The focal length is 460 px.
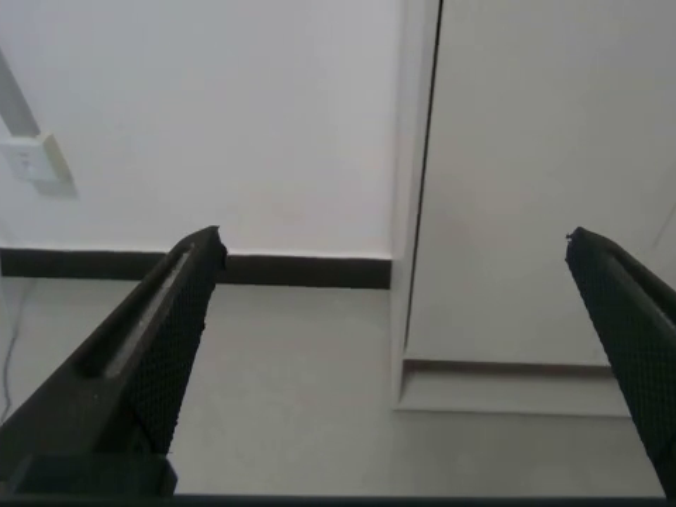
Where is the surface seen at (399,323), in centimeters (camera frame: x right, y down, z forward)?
(6.6, 7.6, 49.7)

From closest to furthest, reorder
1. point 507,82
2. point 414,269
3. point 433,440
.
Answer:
point 507,82 < point 414,269 < point 433,440

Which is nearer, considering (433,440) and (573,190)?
(573,190)

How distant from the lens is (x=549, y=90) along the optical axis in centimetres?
32.7

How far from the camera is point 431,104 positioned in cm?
33.7

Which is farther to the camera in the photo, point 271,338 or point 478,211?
point 271,338

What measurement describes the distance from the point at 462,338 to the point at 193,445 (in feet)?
1.196

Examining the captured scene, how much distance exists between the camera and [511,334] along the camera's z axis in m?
0.498

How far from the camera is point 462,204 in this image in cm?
39.1

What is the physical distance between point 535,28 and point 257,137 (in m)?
0.401

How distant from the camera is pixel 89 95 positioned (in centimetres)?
60.5

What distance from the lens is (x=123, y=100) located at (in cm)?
60.6

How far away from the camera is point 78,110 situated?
617 mm

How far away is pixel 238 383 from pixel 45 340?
31.3 centimetres

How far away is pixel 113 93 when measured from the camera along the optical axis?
1.974 ft

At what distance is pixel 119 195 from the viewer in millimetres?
690

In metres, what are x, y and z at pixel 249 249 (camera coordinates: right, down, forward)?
(-0.140, -0.005, 0.735)

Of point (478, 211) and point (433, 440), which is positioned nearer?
point (478, 211)

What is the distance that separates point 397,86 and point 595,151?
27.9 centimetres

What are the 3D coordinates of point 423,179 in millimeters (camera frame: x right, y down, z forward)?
(70, -61, 378)

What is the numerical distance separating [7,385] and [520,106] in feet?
2.434

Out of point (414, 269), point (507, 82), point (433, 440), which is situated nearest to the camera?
point (507, 82)

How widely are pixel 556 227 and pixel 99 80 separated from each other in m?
0.568
